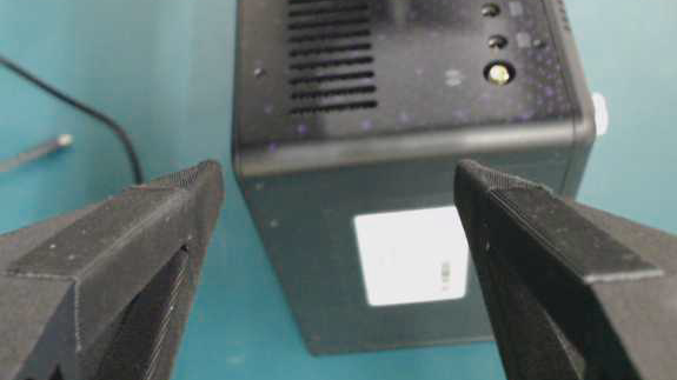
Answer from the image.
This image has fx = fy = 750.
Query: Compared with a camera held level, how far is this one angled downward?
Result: 58°.
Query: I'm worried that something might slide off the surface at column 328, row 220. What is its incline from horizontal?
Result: 89°.
